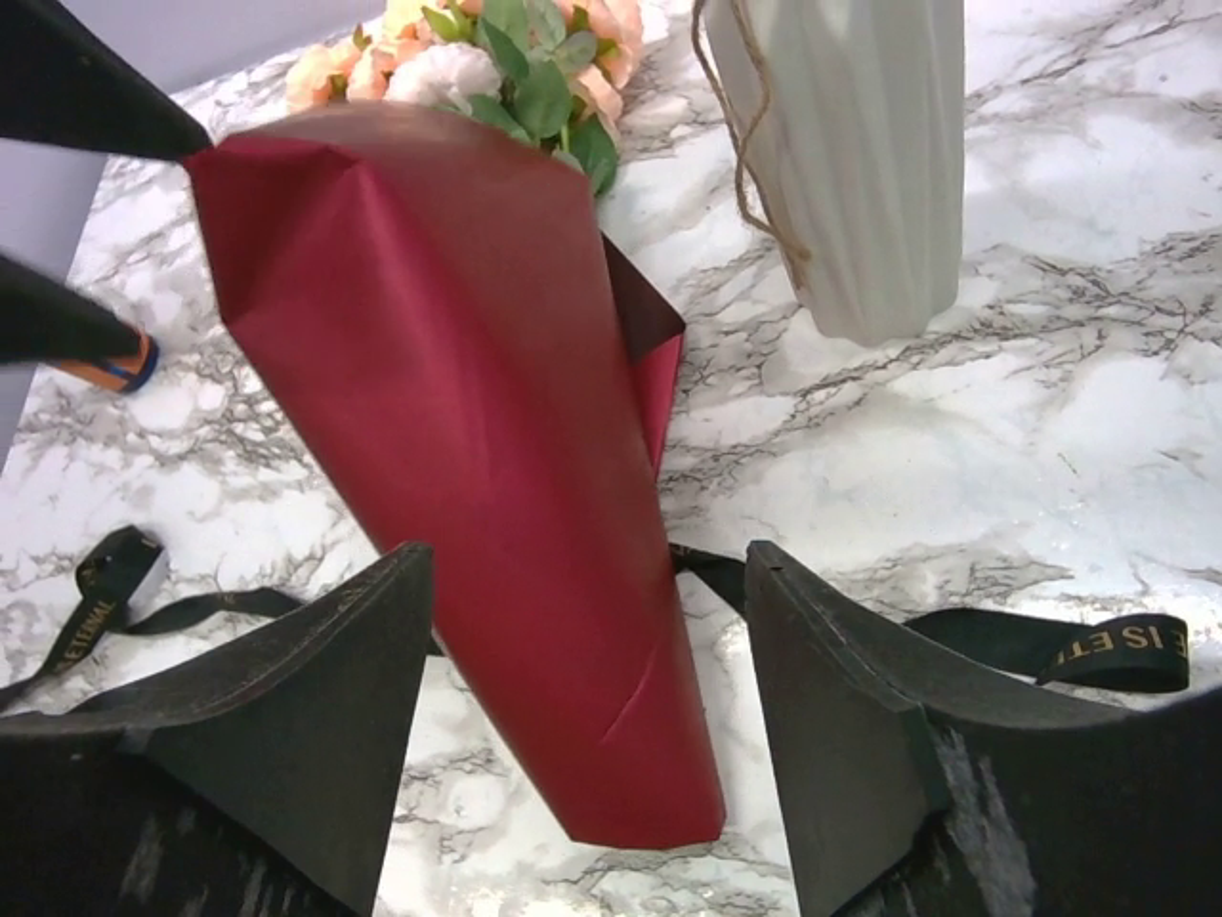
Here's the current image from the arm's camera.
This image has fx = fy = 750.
Give me the range from the camera to the red paper at column 413, row 285.
About 27.5 centimetres.
From where this photo was taken, how far away is the black ribbon at column 1135, row 654?
The depth is 26.8 centimetres.
The length of the red paper at column 413, row 285 is what?
I'd put the red paper at column 413, row 285 at 29.4 centimetres.
